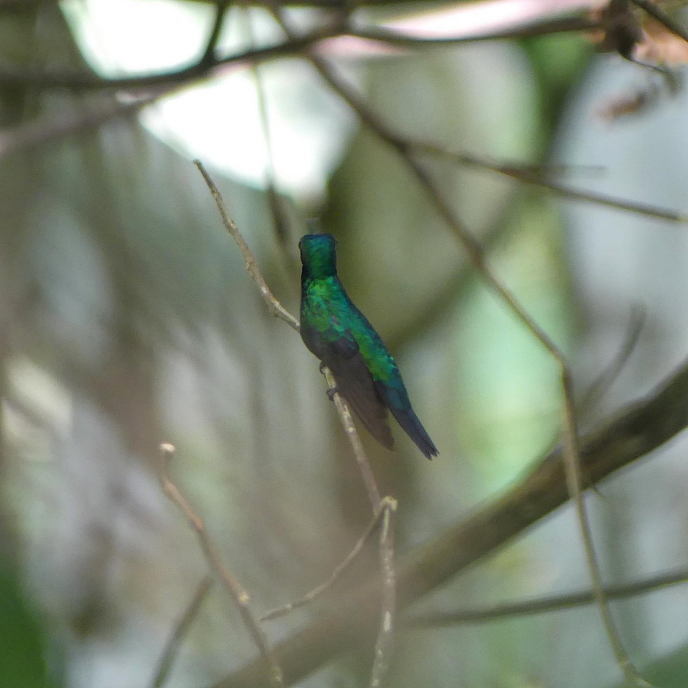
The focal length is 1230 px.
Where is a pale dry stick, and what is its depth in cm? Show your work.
Location: (358, 449)
Opposite edges: (197, 160), (383, 676)
Span in the image = √((383 - 197)² + (676 - 160)²) = 548 px
Physical span ≈ 18.5 cm
Distance = focal length × physical span / span in the image = 1230 × 18.5 / 548 = 41.5 cm
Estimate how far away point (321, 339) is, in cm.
42.5
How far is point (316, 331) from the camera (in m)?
0.424
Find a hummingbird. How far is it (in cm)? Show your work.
Location: (352, 347)
Opposite edges: (298, 242), (429, 457)
Span in the image = √((429 - 298)² + (457 - 242)²) = 252 px
Physical span ≈ 8.7 cm
Distance = focal length × physical span / span in the image = 1230 × 8.7 / 252 = 42.5 cm
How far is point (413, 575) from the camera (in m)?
0.568
